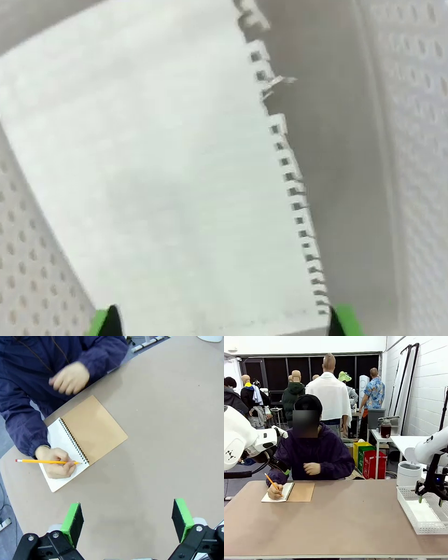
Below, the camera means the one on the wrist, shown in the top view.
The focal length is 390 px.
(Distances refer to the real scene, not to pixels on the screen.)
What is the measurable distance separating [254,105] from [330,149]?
43 mm

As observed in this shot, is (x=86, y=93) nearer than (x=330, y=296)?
Yes

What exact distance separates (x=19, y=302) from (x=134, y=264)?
0.069m

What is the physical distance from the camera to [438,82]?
4.49 inches

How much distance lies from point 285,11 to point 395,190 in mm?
105

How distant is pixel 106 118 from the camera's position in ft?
0.597

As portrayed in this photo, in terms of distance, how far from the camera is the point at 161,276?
0.215 meters

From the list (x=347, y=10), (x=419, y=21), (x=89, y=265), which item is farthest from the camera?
(x=89, y=265)

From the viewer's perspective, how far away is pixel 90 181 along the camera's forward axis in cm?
19.4

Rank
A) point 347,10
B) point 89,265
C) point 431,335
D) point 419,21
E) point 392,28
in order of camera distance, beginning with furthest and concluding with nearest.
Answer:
1. point 89,265
2. point 431,335
3. point 347,10
4. point 392,28
5. point 419,21

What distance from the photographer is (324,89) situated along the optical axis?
0.566ft

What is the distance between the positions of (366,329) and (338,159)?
0.120 meters

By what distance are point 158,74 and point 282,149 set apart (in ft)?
0.220

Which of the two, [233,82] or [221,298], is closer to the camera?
[233,82]

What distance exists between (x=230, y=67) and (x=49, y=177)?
11.0 cm

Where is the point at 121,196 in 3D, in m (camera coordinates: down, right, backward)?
(0.014, -0.053, -0.197)

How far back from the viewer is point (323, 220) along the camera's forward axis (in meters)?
0.198

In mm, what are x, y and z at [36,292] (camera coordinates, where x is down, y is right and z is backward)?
(63, -99, -181)

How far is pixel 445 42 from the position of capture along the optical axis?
3.92 inches

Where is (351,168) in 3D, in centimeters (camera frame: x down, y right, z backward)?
(-0.1, 6.3, -18.7)

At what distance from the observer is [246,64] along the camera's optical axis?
170 mm

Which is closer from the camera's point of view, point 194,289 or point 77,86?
point 77,86

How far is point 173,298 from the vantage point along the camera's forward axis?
8.70 inches
